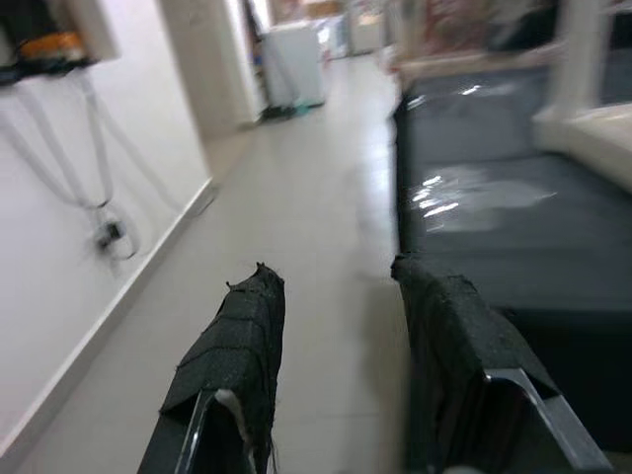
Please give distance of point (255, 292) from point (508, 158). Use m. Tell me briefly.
Just about 0.426 meters.
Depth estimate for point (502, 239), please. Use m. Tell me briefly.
Estimated at 0.306 meters.
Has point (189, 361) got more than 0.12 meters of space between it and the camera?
no
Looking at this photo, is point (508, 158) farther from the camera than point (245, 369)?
yes
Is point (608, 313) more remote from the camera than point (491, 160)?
no
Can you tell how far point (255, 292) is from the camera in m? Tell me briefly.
It's 0.086 meters away.
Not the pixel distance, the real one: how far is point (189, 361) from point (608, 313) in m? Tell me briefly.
0.243 meters
